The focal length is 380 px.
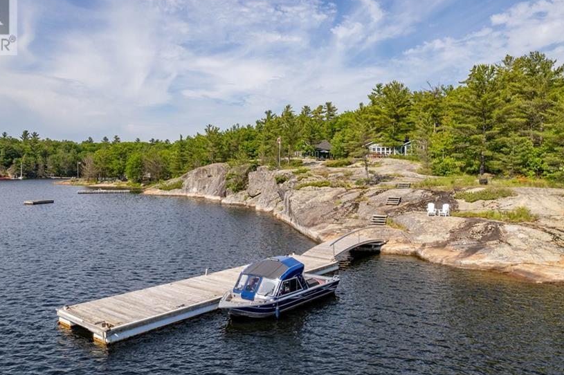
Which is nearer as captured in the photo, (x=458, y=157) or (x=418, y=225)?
(x=418, y=225)

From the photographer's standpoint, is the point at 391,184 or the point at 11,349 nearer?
the point at 11,349

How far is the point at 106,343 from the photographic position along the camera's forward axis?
22999 mm

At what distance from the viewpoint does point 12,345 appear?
23.0 meters

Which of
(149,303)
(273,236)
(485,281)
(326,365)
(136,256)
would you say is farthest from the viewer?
(273,236)

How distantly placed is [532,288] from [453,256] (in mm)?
8408

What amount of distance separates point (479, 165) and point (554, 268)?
33.0m

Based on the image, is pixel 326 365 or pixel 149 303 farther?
pixel 149 303

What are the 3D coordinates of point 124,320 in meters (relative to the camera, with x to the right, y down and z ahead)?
(-10.08, 8.58, 24.39)

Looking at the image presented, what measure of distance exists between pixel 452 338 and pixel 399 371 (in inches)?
229

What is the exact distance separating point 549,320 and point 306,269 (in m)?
19.4

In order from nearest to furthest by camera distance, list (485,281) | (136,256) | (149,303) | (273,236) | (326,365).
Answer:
(326,365), (149,303), (485,281), (136,256), (273,236)

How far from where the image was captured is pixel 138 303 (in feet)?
90.9

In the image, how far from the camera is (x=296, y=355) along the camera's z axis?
22488 mm

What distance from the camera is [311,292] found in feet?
100

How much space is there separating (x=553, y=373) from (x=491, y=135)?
51001 mm

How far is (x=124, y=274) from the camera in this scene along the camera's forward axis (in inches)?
1454

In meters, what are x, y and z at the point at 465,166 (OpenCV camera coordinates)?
(32.93, -3.74, 67.35)

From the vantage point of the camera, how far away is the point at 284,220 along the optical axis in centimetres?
7243

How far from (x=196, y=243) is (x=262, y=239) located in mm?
9364

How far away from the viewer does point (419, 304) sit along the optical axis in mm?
29478

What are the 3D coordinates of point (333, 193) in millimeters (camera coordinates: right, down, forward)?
(8858, 1042, 64156)

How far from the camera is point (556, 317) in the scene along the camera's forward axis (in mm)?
26859
